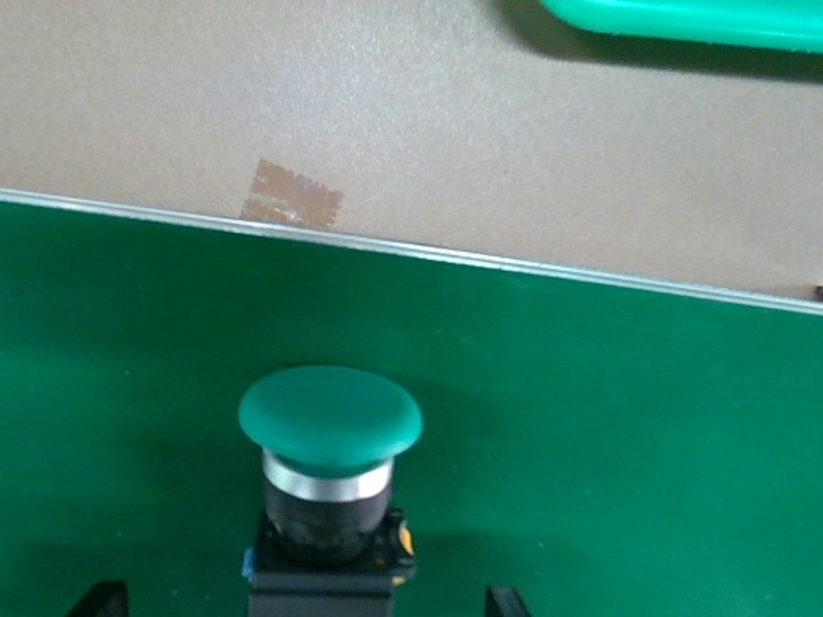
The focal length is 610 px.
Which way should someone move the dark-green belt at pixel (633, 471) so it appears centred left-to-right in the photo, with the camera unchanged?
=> left
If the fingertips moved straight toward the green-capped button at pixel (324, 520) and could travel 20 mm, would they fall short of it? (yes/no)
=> yes
